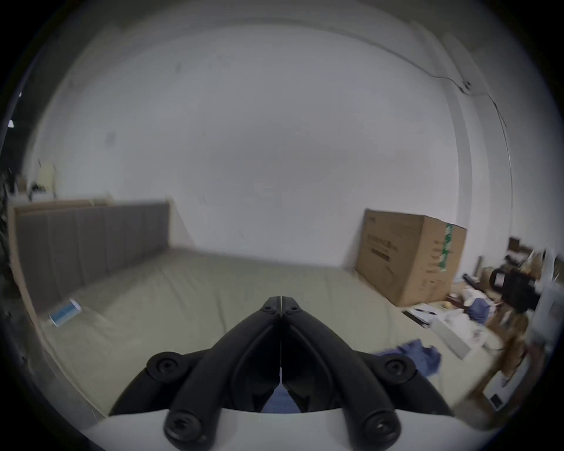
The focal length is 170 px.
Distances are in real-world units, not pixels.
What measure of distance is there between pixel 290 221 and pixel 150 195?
3.955ft

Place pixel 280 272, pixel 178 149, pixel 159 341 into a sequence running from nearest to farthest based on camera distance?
1. pixel 159 341
2. pixel 280 272
3. pixel 178 149

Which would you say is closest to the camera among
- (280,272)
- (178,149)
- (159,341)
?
(159,341)

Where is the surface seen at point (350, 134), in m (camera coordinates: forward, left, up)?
(1.123, -0.541, 0.729)

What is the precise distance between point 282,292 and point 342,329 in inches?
12.79

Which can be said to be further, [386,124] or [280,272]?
[386,124]

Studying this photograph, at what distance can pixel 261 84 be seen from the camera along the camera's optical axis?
1.041 meters

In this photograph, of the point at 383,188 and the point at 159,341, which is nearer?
the point at 159,341

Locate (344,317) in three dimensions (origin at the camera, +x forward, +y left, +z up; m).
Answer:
(0.591, -0.256, -0.376)

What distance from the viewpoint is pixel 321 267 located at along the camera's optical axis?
3.824 ft

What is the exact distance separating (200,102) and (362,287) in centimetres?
184.3

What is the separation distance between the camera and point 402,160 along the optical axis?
1.163 meters

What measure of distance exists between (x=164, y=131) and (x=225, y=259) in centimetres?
121.1

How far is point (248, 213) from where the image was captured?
3.865ft

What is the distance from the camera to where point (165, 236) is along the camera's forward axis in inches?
41.44

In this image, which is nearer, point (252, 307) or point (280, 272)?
point (252, 307)

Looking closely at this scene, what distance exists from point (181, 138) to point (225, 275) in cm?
113.2

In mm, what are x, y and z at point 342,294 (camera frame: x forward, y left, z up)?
(788, -313, -359)

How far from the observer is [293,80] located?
1045mm

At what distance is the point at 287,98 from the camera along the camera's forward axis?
1068 mm

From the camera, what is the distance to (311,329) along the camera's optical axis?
6.5 cm

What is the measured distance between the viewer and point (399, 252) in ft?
2.571

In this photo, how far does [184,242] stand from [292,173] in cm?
99.6
